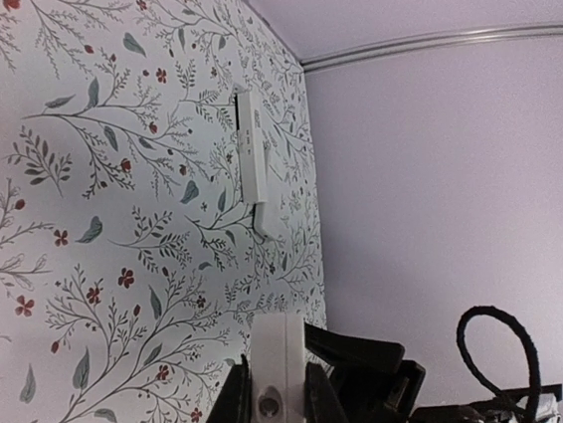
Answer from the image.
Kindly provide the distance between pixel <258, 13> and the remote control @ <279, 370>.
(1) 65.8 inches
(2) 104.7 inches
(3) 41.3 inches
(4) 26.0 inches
4
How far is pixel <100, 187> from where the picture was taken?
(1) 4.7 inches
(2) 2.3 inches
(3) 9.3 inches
3
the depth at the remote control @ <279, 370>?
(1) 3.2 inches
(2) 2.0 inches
1
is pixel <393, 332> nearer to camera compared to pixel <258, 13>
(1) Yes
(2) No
2
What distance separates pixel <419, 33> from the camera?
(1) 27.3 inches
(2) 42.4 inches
1
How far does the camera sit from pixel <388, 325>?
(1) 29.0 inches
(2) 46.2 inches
1
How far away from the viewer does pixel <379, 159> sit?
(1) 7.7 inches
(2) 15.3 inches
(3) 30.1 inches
3
